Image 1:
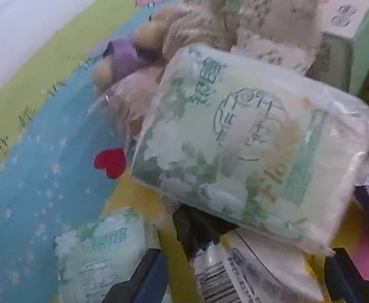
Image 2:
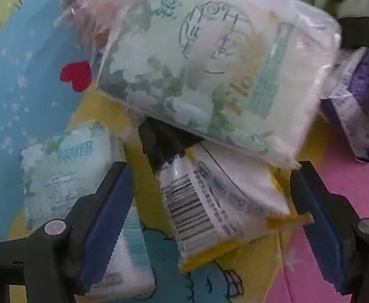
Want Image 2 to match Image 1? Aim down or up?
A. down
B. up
B
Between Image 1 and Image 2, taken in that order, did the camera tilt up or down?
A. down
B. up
A
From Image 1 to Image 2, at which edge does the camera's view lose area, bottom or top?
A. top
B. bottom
A
